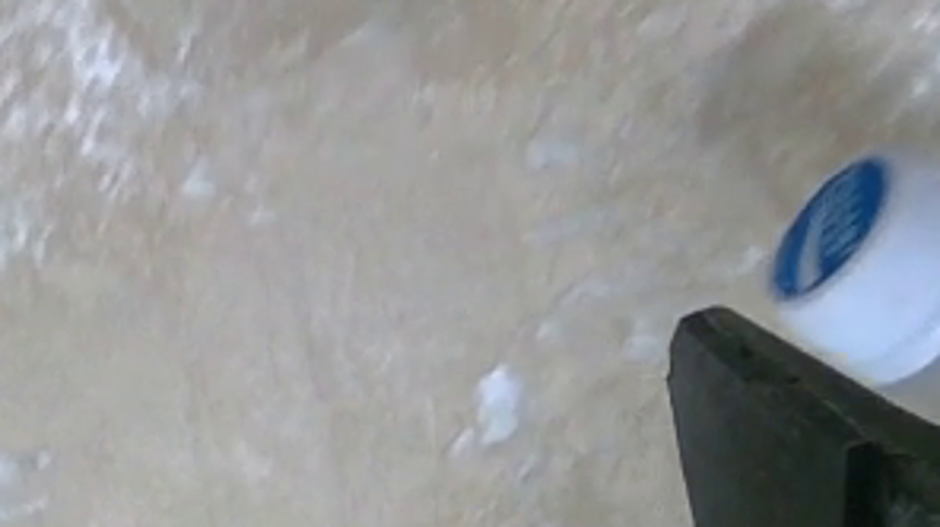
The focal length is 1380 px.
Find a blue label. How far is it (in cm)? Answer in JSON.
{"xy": [836, 220], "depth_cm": 19.6}
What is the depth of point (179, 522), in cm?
28.1
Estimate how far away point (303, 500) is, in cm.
27.4
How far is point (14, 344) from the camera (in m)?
0.27
